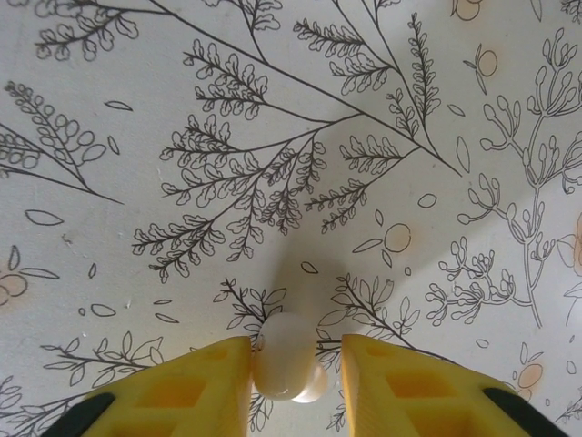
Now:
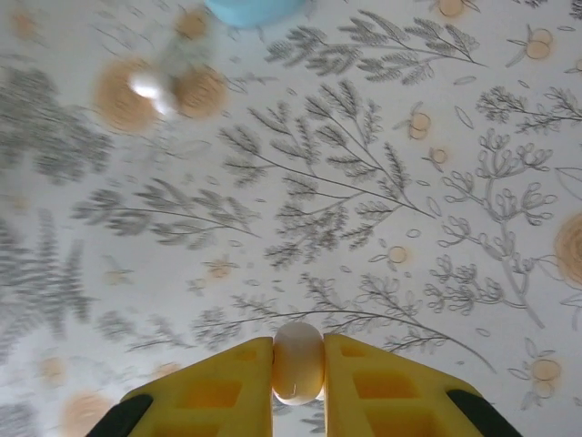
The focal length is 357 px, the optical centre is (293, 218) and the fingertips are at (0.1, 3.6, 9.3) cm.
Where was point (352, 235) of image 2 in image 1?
[329, 201]
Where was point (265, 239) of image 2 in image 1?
[135, 209]
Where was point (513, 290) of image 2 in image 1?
[525, 284]
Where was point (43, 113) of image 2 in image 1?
out of view
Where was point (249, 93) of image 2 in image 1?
out of view
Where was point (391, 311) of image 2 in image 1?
[375, 333]
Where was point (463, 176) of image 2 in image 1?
[510, 106]
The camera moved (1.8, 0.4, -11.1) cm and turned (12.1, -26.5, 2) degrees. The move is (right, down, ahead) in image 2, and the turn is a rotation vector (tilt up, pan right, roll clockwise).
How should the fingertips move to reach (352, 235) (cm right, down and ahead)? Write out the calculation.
Same point in image 1: (329, 201)
Lens distortion: small
Without the rotation = (329, 201) rotated by (-12.1, 26.5, -2) degrees = (522, 277)
Disparity in x = 522 - 352 = 170 px
Pixels from centre = 522 - 293 = 229 px
Depth = (focal length * move right - pixels from centre * move ahead) / disparity = (357 * 1.8 - 229 * (-11.1)) / 170 = (642.6 - (-2541.9)) / 170 = 3184.5 / 170 = 18.7 cm
Right of the camera = (x - centre x) * depth / focal length = (352 - 293) * 18.7 / 357 = 3.1 cm
Down from the camera = (y - centre y) * depth / focal length = (235 - 218) * 18.7 / 357 = 0.9 cm
Offset = (right, down, depth) - fingertips = (3.1, 0.9, 18.7) - (0.1, 3.6, 9.3) = (3.0, -2.7, 9.4) cm
Would the fingertips close on that exact spot? no
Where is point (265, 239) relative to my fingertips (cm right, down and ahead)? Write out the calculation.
Same point in image 1: (135, 209)
Lens distortion: small
Without the rotation = (135, 209) rotated by (-12.1, 26.5, -2) degrees = (310, 286)
Disparity in y = 286 - 239 = 47 px
Pixels from centre = 286 - 218 = 68 px
Depth = (focal length * move down - pixels from centre * move ahead) / disparity = (357 * 0.4 - 68 * (-11.1)) / 47 = (142.8 - (-754.8)) / 47 = 897.6 / 47 = 19.1 cm
Right of the camera = (x - centre x) * depth / focal length = (265 - 293) * 19.1 / 357 = -1.5 cm
Down from the camera = (y - centre y) * depth / focal length = (239 - 218) * 19.1 / 357 = 1.1 cm
Offset = (right, down, depth) - fingertips = (-1.5, 1.1, 19.1) - (0.1, 3.6, 9.3) = (-1.6, -2.5, 9.8) cm
Would the fingertips close on that exact spot? no
